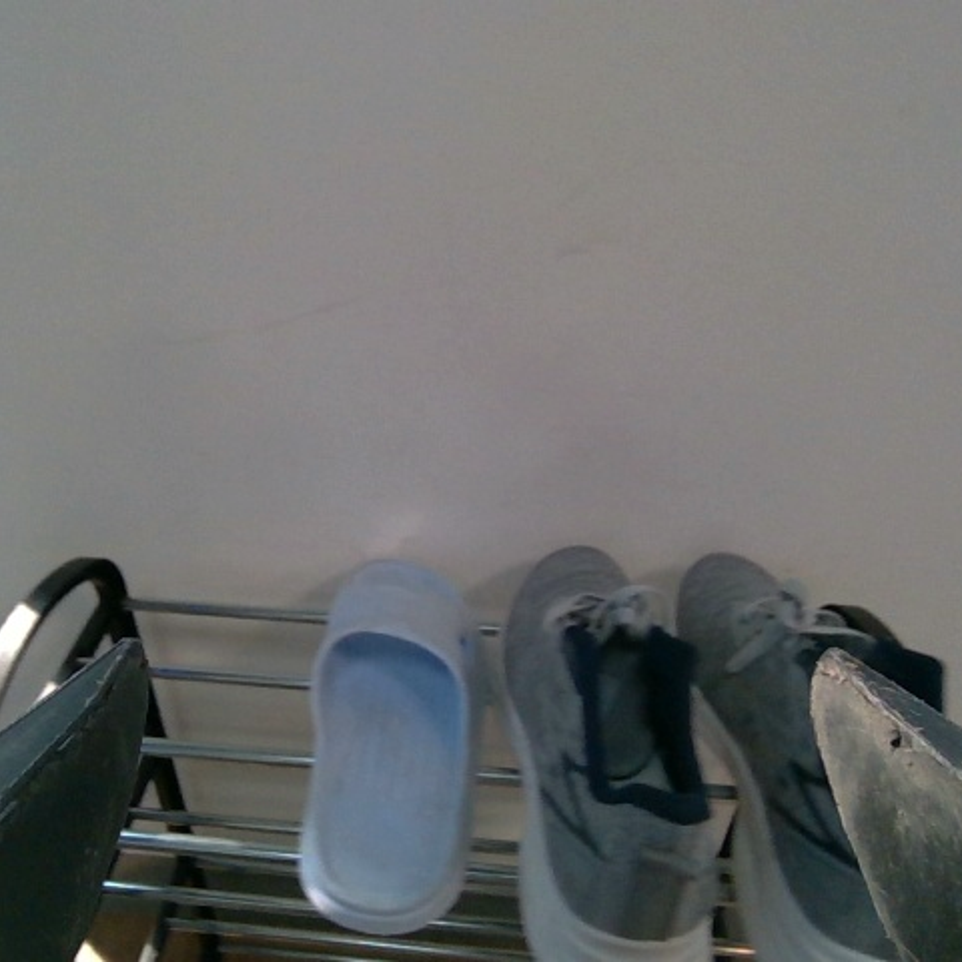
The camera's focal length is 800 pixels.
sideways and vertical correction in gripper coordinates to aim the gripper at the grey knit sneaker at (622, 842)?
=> Right 7.8 centimetres, down 22.5 centimetres.
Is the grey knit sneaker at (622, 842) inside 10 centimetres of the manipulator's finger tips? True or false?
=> False.
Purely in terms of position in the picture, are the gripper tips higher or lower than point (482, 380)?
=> Lower.
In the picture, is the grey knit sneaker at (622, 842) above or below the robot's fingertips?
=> Below.
